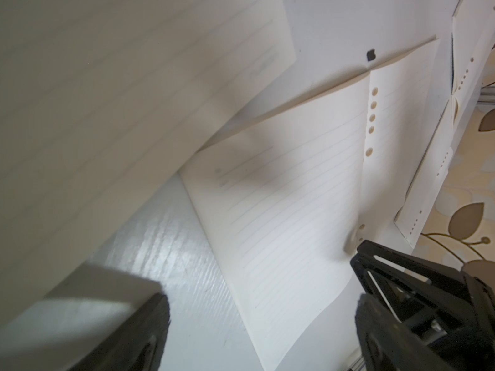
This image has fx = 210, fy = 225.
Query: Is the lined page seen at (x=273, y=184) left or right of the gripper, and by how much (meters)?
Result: right: 0.006m
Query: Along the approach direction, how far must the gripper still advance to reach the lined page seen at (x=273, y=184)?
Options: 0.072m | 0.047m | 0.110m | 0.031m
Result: 0.047m
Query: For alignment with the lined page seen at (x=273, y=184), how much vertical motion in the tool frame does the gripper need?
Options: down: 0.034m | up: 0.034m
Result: up: 0.034m
